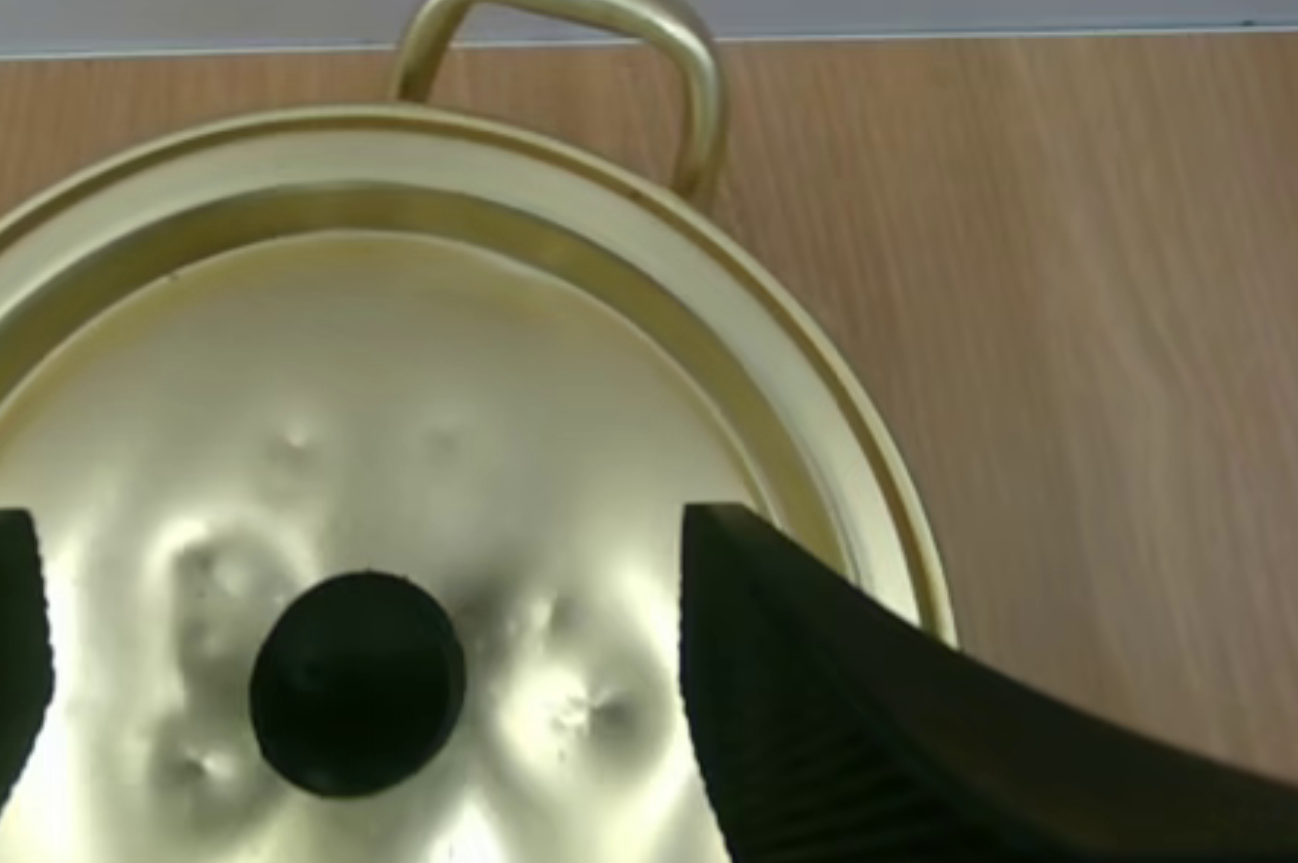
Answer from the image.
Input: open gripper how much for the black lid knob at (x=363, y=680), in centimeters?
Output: 3cm or so.
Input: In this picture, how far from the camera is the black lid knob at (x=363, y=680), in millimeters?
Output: Looks like 146mm.
